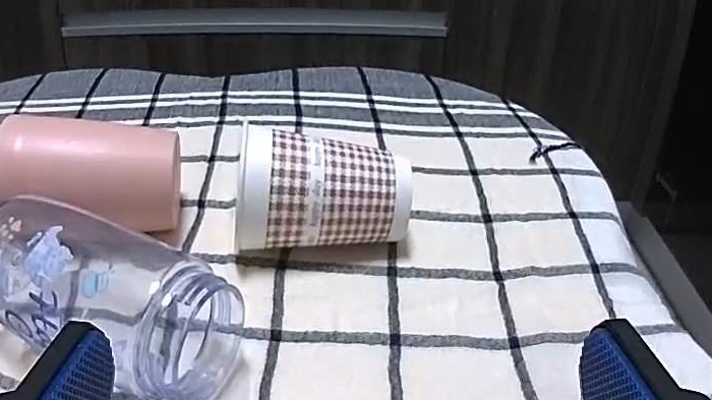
Loading items starting from the right side of the image, is the paper cup @ (305, 187) loaded before or after the pink cup @ (113, 169)?
before
Suppose the pink cup @ (113, 169) leans over sideways onto the paper cup @ (305, 187). Which side of the pink cup @ (113, 169) should be propped, left or right, camera's view?
right
